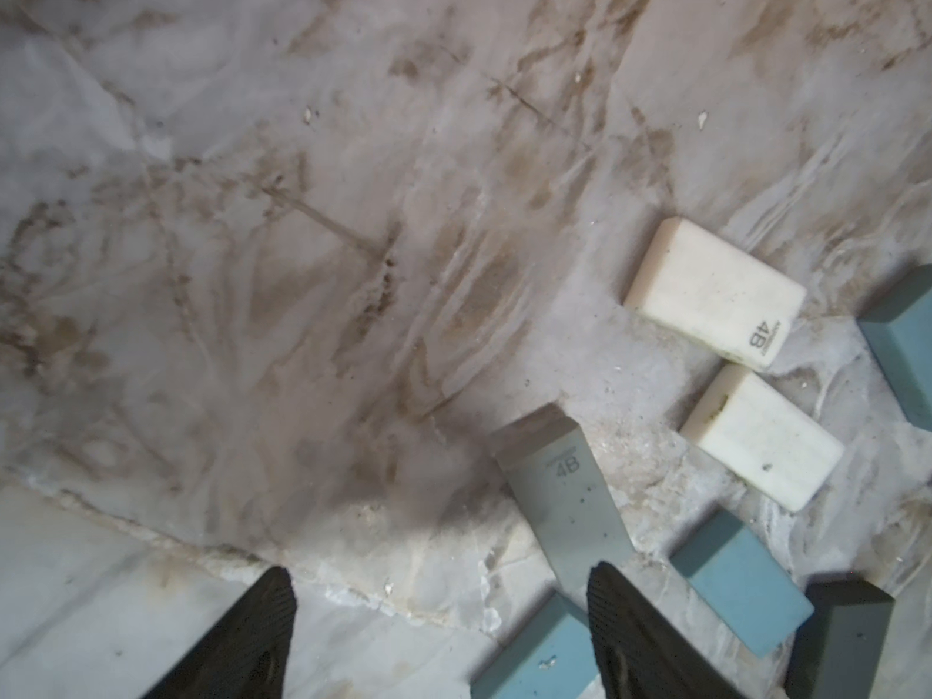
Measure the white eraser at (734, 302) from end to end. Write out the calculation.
Real size: about 4.5 cm
Endpoints: (644, 257), (789, 331)
Apparent size = sqrt((789 - 644)^2 + (331 - 257)^2) = 163 px
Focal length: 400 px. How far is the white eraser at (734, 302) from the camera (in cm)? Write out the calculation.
Depth = focal length * real size / apparent size = 400 * 4.5 / 163 = 11.0 cm
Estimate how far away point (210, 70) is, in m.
0.09
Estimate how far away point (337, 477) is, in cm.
11.5
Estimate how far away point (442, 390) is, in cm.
11.3
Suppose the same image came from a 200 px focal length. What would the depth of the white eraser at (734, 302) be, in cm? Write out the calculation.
Depth = focal length * real size / apparent size = 200 * 4.5 / 163 = 5.5 cm
